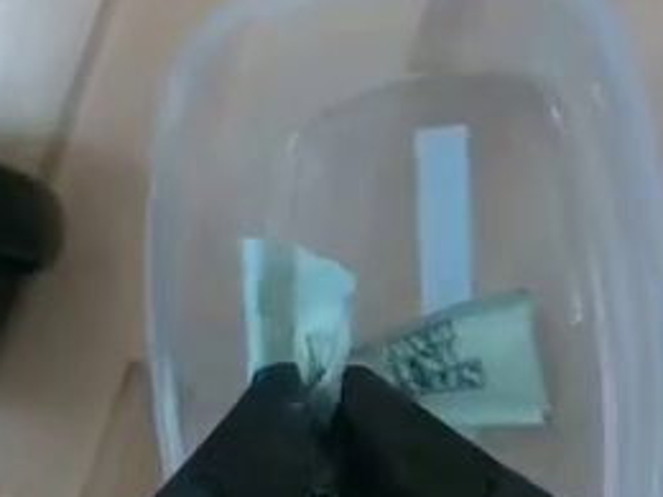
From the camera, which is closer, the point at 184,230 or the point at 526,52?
the point at 526,52

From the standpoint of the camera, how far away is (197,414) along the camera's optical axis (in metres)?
0.212

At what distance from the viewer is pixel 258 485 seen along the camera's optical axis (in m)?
0.071

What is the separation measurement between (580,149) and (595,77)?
0.054 ft

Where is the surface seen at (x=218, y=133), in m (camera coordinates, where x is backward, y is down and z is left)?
(-0.220, -0.031, 0.031)

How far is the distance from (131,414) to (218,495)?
159mm

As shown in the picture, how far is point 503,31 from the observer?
0.201m

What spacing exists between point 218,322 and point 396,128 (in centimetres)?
6.7

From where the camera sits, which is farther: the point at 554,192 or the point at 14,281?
the point at 14,281

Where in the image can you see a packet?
(294, 309)

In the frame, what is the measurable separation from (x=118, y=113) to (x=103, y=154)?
0.012 metres

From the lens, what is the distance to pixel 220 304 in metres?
0.213

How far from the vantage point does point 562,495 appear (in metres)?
0.184

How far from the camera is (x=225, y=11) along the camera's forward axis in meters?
0.224

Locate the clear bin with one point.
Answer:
(618,251)

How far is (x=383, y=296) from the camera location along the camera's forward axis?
7.94 inches

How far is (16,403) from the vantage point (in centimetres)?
23.1

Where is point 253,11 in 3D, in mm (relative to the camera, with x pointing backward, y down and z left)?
(-221, -63, 21)

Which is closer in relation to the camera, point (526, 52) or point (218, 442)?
point (218, 442)
